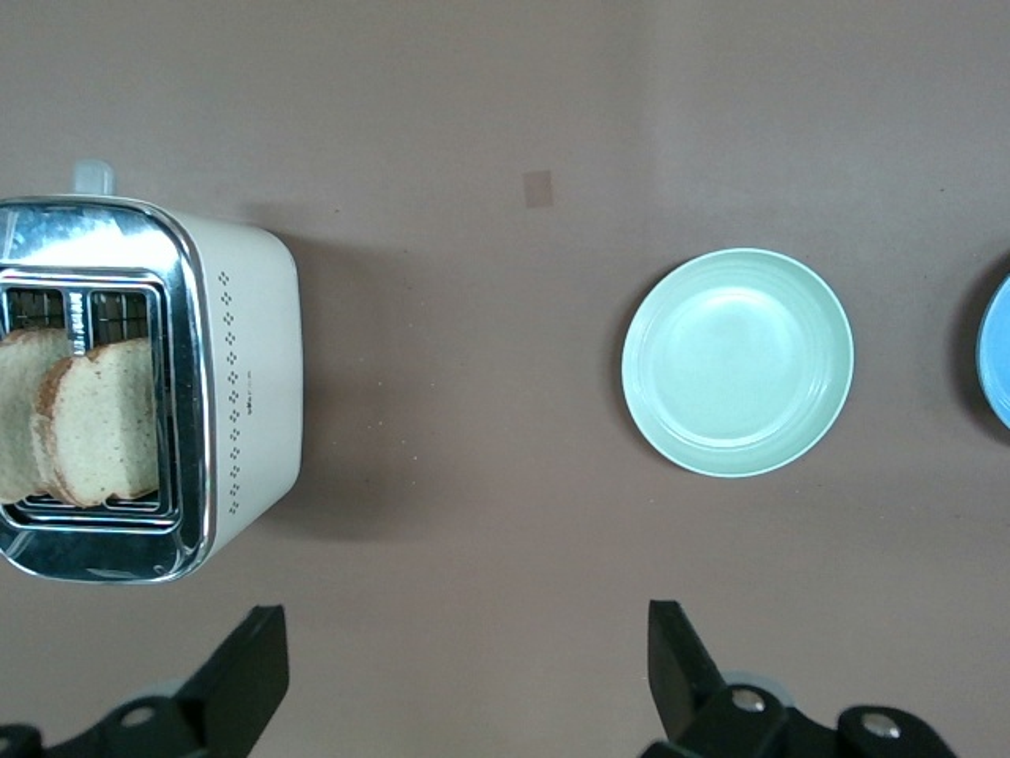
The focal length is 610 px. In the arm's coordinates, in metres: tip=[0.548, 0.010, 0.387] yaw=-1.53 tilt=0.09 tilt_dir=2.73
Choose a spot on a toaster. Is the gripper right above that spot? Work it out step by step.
Toaster: pixel (106, 269)
Going straight down, the gripper lands at: (515, 381)
Error right in the picture ≈ -0.239 m
Error up in the picture ≈ 0.101 m
Picture right, in the arm's axes = (cos(yaw), sin(yaw)) = (cos(-1.53), sin(-1.53)) = (0.041, -0.999)
Picture up, in the arm's axes = (-sin(yaw), cos(yaw)) = (0.999, 0.041)
Move = error right · picture right + error up · picture up = -0.239 · (0.041, -0.999) + 0.101 · (0.999, 0.041) = (0.091, 0.243) m
Goal = tip + move = (0.548, 0.010) + (0.091, 0.243) = (0.639, 0.253) m
Length of the move = √(0.091² + 0.243²) = 0.259 m
Lined up (within 0.02 m)? 0.259 ≥ 0.02, so no
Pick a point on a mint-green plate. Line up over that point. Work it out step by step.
Mint-green plate: pixel (737, 359)
Going straight down, the gripper lands at: (515, 381)
Error right in the picture ≈ 0.196 m
Error up in the picture ≈ 0.019 m
Picture right, in the arm's axes = (cos(yaw), sin(yaw)) = (cos(-1.53), sin(-1.53)) = (0.041, -0.999)
Picture up, in the arm's axes = (-sin(yaw), cos(yaw)) = (0.999, 0.041)
Move = error right · picture right + error up · picture up = 0.196 · (0.041, -0.999) + 0.019 · (0.999, 0.041) = (0.027, -0.195) m
Goal = tip + move = (0.548, 0.010) + (0.027, -0.195) = (0.575, -0.185) m
Length of the move = √(0.027² + (-0.195)²) = 0.197 m
Lined up to begin with (within 0.02 m)? 0.197 ≥ 0.02, so no
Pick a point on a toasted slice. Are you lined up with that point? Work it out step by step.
Toasted slice: pixel (92, 422)
Going straight down, the gripper lands at: (515, 381)
Error right in the picture ≈ -0.247 m
Error up in the picture ≈ 0.011 m (measured in the arm's xy plane; from this camera angle, the point appears below the landing spot)
Picture right, in the arm's axes = (cos(yaw), sin(yaw)) = (cos(-1.53), sin(-1.53)) = (0.041, -0.999)
Picture up, in the arm's axes = (-sin(yaw), cos(yaw)) = (0.999, 0.041)
Move = error right · picture right + error up · picture up = -0.247 · (0.041, -0.999) + 0.011 · (0.999, 0.041) = (0.001, 0.247) m
Goal = tip + move = (0.548, 0.010) + (0.001, 0.247) = (0.549, 0.257) m
Length of the move = √(0.001² + 0.247²) = 0.247 m
Lined up (within 0.02 m)? 0.247 ≥ 0.02, so no
